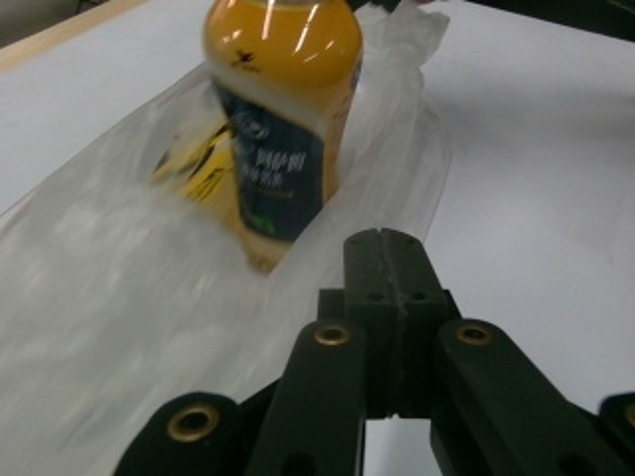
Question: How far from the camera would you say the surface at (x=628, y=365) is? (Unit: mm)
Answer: Somewhere near 214 millimeters.

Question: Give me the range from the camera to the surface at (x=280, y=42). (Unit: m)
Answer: The depth is 0.149 meters.

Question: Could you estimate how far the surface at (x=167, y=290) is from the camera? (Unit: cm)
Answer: 23.2 centimeters.

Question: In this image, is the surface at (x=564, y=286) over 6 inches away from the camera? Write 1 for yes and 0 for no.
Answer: 1

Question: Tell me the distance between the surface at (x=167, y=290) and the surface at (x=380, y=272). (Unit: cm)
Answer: Estimated: 16.8 centimeters.

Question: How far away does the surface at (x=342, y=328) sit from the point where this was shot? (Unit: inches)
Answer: The depth is 2.9 inches.

